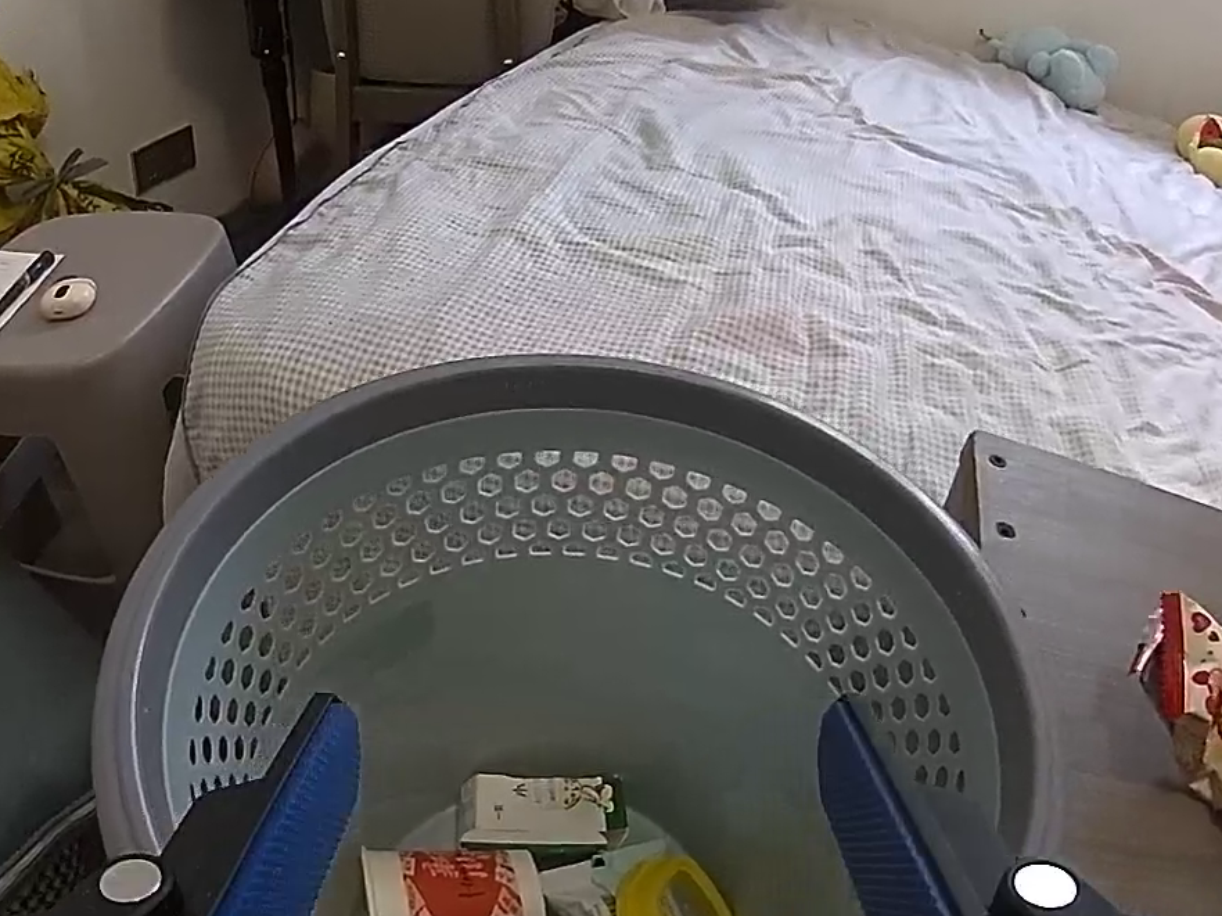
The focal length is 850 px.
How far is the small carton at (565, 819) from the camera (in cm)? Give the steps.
True size ≈ 8.7 cm
Opposite edges: (458, 816), (626, 821)
Size in pixels = √((626 - 458)² + (821 - 816)²) = 168 px
Depth = focal length · true size / size in pixels = 850 · 8.7 / 168 = 44.0 cm
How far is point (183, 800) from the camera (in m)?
0.196
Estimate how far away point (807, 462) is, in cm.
29.6
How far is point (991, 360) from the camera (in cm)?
56.3
